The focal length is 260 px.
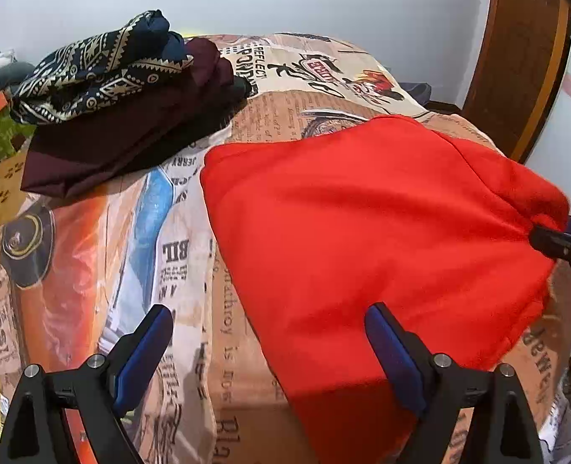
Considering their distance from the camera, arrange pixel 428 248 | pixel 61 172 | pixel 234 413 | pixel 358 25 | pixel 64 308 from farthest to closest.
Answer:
1. pixel 358 25
2. pixel 61 172
3. pixel 64 308
4. pixel 428 248
5. pixel 234 413

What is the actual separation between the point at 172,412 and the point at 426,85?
6.070ft

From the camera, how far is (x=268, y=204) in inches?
6.34

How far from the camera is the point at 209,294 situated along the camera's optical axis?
0.563 ft

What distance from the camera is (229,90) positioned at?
0.956 feet

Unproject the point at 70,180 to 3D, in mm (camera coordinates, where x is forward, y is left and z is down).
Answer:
(212, 241, -60)

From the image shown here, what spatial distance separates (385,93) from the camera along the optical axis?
51.4cm

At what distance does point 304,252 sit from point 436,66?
2092mm

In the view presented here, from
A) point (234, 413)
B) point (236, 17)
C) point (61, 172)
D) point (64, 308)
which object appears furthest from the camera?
point (236, 17)

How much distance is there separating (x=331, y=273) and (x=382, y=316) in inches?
1.63

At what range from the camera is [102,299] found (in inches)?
7.45

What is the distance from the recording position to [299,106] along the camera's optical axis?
321 mm

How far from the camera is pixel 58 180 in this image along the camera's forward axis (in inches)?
7.85

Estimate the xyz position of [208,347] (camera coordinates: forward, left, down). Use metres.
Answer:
(0.148, 0.049, 0.074)

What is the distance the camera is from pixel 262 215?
158mm

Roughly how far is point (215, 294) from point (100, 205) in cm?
19.4

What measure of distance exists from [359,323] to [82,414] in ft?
0.408

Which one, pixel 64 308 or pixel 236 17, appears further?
pixel 236 17

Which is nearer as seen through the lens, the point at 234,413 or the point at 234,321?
the point at 234,413

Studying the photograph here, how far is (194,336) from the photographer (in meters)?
0.155

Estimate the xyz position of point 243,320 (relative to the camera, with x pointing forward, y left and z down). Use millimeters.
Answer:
(154, 26, 56)

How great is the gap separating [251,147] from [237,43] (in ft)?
1.808

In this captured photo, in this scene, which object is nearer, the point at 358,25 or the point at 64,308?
the point at 64,308
